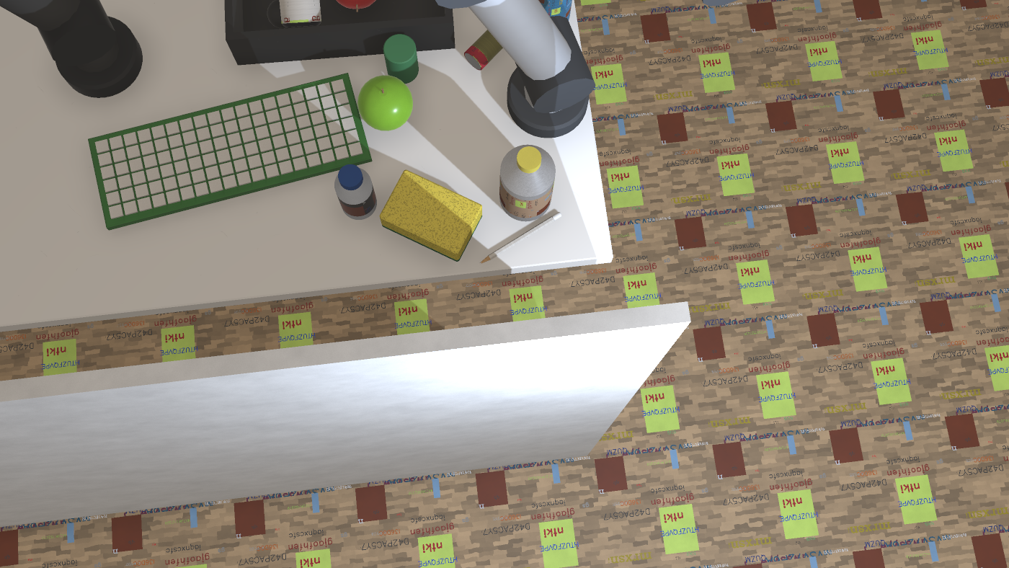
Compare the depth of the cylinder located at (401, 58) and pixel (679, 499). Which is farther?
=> pixel (679, 499)
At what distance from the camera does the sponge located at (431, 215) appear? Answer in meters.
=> about 1.47 m
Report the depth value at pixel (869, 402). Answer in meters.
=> about 2.28 m
